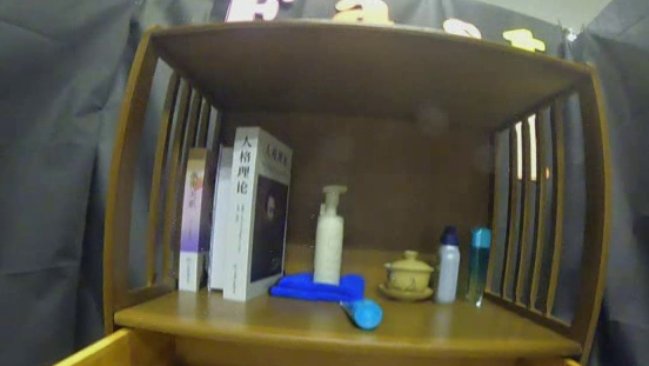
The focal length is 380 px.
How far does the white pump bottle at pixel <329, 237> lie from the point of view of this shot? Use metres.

0.598 metres.

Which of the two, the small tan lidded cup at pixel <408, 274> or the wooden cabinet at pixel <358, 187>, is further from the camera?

The wooden cabinet.

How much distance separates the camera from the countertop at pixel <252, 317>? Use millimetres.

409 millimetres.

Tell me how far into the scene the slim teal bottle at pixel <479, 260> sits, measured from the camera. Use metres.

0.597 metres.

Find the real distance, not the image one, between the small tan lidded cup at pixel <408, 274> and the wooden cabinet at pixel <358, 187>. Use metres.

0.223 metres.

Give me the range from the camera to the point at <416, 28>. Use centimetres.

40.8 centimetres.

